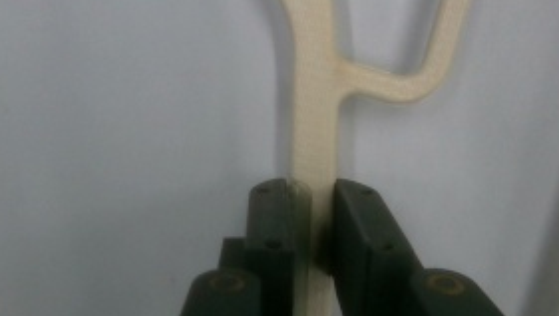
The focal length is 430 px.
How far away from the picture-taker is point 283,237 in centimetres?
7.2

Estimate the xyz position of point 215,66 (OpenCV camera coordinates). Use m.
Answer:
(-0.014, -0.020, 0.098)

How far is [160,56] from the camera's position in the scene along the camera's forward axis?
0.350ft

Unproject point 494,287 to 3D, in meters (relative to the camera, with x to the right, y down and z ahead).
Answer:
(0.049, 0.029, 0.097)

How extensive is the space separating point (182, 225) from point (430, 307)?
0.067 metres

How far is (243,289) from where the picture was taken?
63mm

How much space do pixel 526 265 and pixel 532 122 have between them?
3.2 cm

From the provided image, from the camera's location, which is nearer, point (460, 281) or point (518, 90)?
point (460, 281)

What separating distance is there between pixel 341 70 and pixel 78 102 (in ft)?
0.219

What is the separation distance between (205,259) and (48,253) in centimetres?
4.5

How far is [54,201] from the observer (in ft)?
0.367

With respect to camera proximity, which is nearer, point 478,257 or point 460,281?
point 460,281

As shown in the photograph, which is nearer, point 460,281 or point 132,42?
point 460,281

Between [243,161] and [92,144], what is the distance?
0.134 feet

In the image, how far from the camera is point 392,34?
0.317ft

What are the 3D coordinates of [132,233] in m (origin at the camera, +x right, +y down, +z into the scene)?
(-0.039, 0.020, 0.113)

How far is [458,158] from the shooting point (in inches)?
3.68

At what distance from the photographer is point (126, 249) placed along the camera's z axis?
4.48 inches

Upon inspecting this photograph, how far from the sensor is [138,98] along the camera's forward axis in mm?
109

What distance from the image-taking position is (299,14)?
0.087 m

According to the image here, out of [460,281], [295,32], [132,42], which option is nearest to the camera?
[460,281]

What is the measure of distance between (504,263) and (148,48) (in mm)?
97

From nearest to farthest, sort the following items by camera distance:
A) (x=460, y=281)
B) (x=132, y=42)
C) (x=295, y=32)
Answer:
(x=460, y=281)
(x=295, y=32)
(x=132, y=42)
